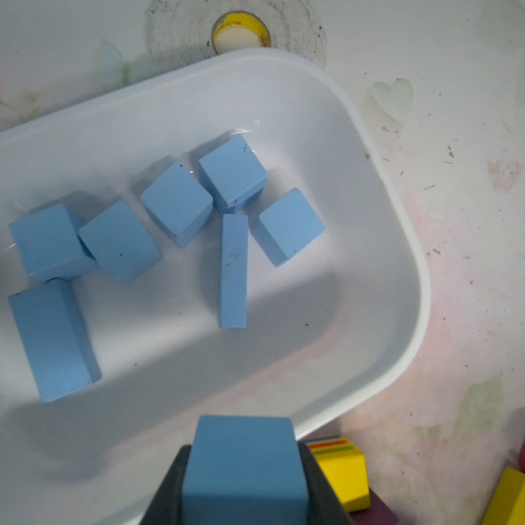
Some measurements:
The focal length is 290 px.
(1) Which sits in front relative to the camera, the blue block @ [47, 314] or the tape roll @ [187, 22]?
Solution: The blue block, by the look of it.
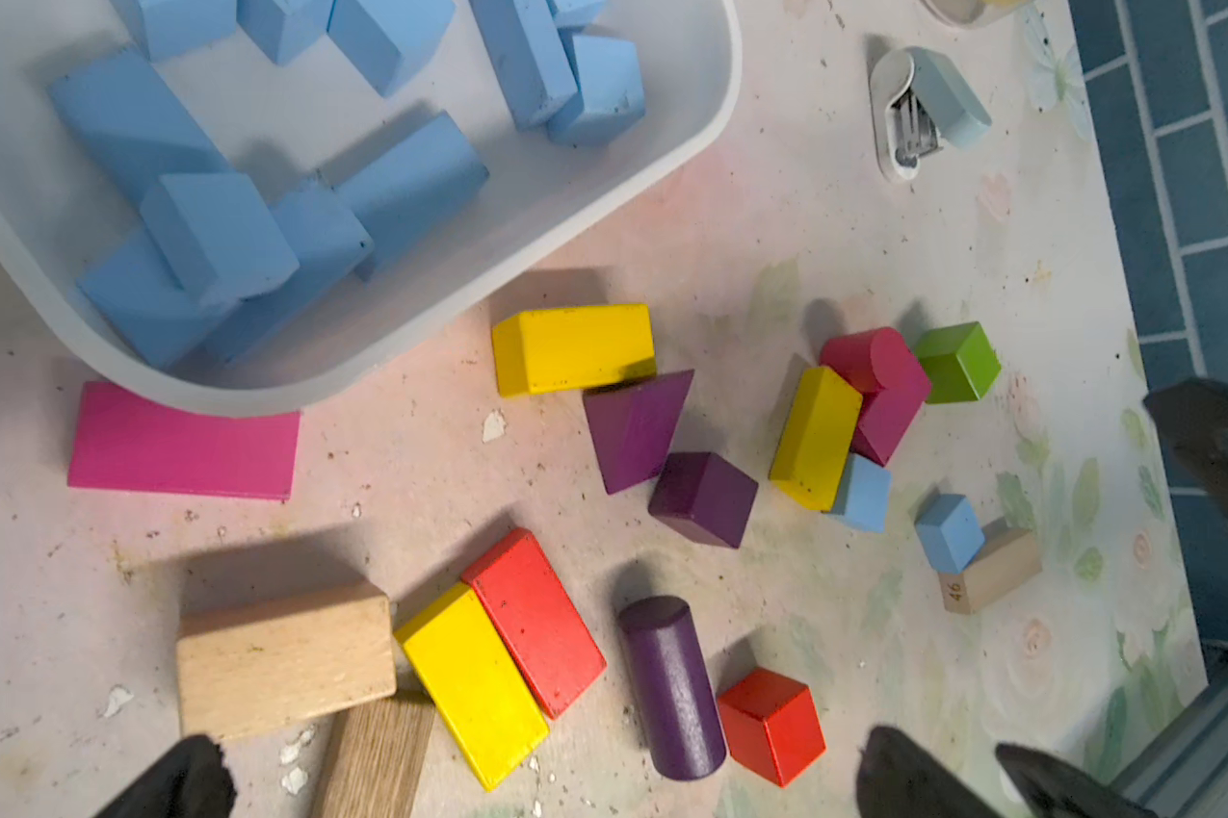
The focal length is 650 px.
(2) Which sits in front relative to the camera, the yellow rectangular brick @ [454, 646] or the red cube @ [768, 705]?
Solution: The yellow rectangular brick, by the look of it.
